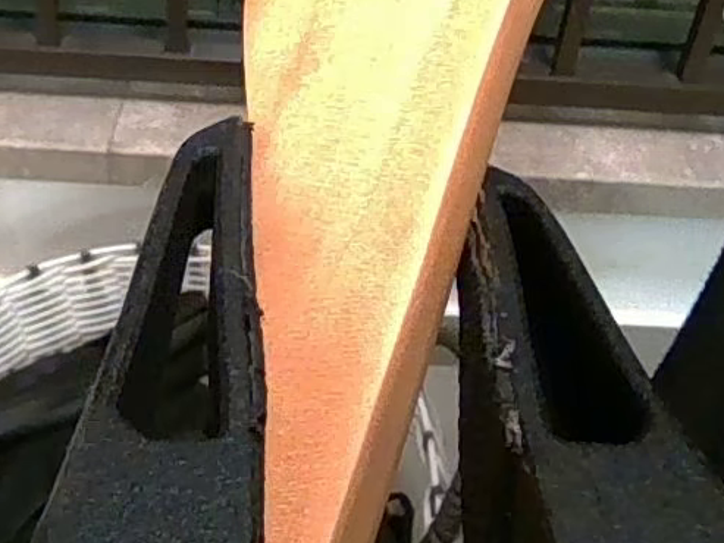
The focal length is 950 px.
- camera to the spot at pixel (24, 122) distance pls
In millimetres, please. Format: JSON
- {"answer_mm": 897}
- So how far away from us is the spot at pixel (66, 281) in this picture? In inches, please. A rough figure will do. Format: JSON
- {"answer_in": 26}
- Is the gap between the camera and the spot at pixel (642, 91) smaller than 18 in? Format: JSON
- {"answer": false}
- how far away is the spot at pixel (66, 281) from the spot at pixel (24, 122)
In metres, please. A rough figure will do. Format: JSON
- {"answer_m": 0.31}
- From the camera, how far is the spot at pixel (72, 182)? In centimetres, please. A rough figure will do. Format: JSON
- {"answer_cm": 95}
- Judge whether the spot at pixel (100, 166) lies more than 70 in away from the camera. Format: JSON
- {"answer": false}
